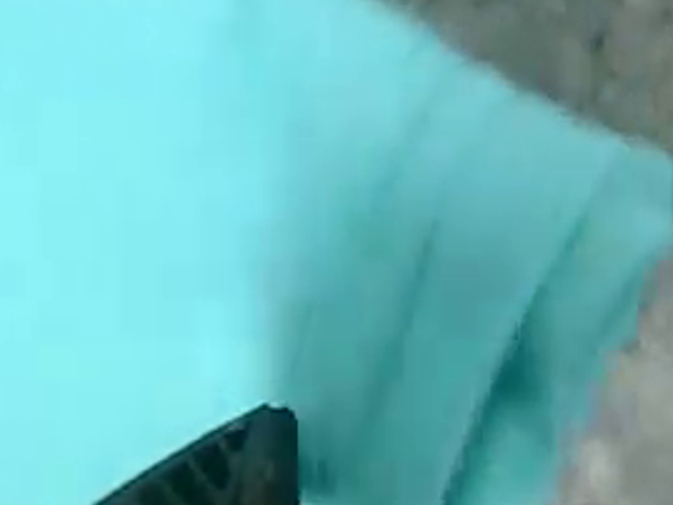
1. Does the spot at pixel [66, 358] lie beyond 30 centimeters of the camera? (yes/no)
No
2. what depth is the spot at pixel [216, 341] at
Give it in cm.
The depth is 14.8 centimeters.
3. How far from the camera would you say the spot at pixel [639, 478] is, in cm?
The depth is 17.0 centimeters.
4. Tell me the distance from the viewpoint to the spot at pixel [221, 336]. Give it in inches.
The depth is 5.8 inches.
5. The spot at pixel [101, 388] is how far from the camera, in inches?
About 6.0 inches.
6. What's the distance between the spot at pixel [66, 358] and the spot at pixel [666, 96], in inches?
About 3.5 inches.
